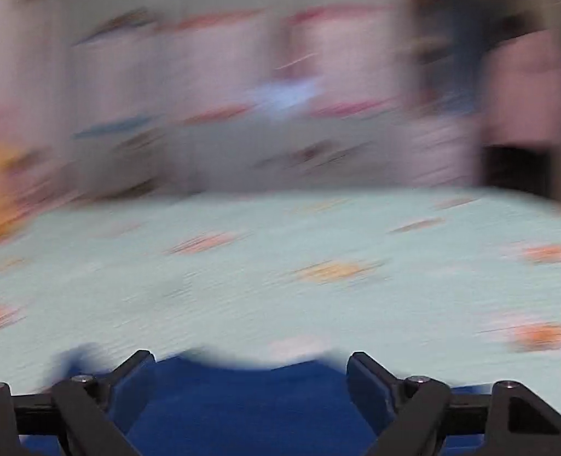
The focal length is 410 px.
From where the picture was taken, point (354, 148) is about 230.9 cm away.
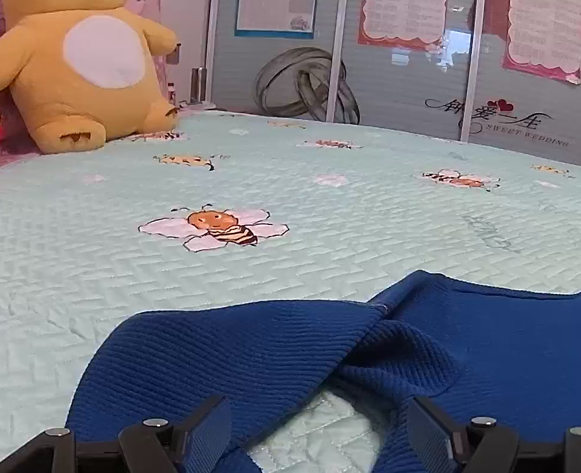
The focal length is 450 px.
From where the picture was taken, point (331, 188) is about 61.9 cm away.
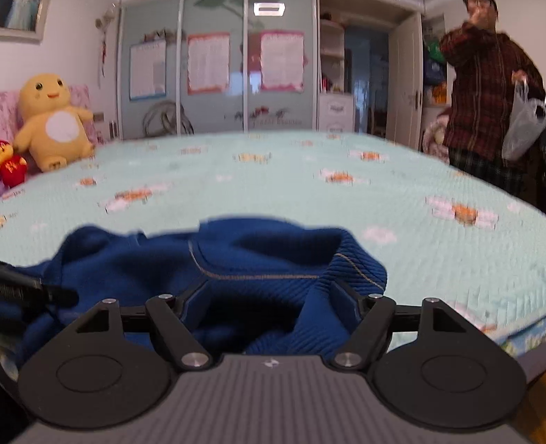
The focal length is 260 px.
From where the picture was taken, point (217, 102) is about 232.0 cm away.
